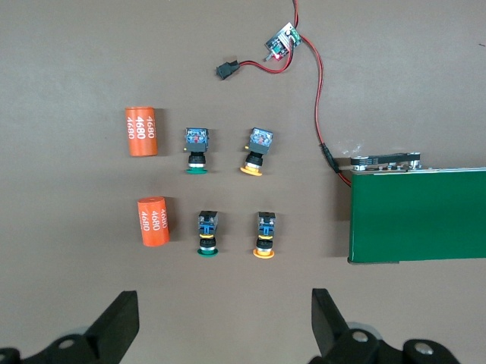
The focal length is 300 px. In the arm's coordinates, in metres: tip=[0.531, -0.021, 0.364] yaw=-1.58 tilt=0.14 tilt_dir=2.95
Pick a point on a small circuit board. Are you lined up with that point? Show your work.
Small circuit board: pixel (277, 45)
Going straight down, the gripper lands at: (244, 173)
Offset right in the image ~ 0.058 m
Offset up in the image ~ 0.213 m
Image right, in the arm's axes = (cos(yaw), sin(yaw)) = (cos(-1.58), sin(-1.58)) = (-0.009, -1.000)
Image up, in the arm's axes = (-sin(yaw), cos(yaw)) = (1.000, -0.009)
Move = offset right * image right + offset up * image up = 0.058 * (-0.009, -1.000) + 0.213 * (1.000, -0.009) = (0.212, -0.060) m
New position = tip + move = (0.531, -0.021) + (0.212, -0.060) = (0.743, -0.081) m
Distance to move = sqrt(0.212**2 + (-0.060)**2) = 0.220 m
Lined up (within 0.02 m)? 0.220 >= 0.02, so no
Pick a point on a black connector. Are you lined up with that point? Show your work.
Black connector: pixel (226, 68)
Going straight down, the gripper lands at: (244, 173)
Offset right in the image ~ -0.026 m
Offset up in the image ~ 0.178 m
Image right, in the arm's axes = (cos(yaw), sin(yaw)) = (cos(-1.58), sin(-1.58)) = (-0.009, -1.000)
Image up, in the arm's axes = (-sin(yaw), cos(yaw)) = (1.000, -0.009)
Move = offset right * image right + offset up * image up = -0.026 * (-0.009, -1.000) + 0.178 * (1.000, -0.009) = (0.178, 0.024) m
New position = tip + move = (0.531, -0.021) + (0.178, 0.024) = (0.709, 0.003) m
Distance to move = sqrt(0.178**2 + 0.024**2) = 0.180 m
Lined up (within 0.02 m)? 0.180 >= 0.02, so no
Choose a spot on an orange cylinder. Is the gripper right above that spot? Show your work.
Orange cylinder: pixel (140, 117)
Going straight down, the gripper lands at: (244, 173)
Offset right in the image ~ -0.164 m
Offset up in the image ~ 0.102 m
Image right, in the arm's axes = (cos(yaw), sin(yaw)) = (cos(-1.58), sin(-1.58)) = (-0.009, -1.000)
Image up, in the arm's axes = (-sin(yaw), cos(yaw)) = (1.000, -0.009)
Move = offset right * image right + offset up * image up = -0.164 * (-0.009, -1.000) + 0.102 * (1.000, -0.009) = (0.103, 0.163) m
New position = tip + move = (0.531, -0.021) + (0.103, 0.163) = (0.634, 0.142) m
Distance to move = sqrt(0.103**2 + 0.163**2) = 0.193 m
Lined up (within 0.02 m)? 0.193 >= 0.02, so no
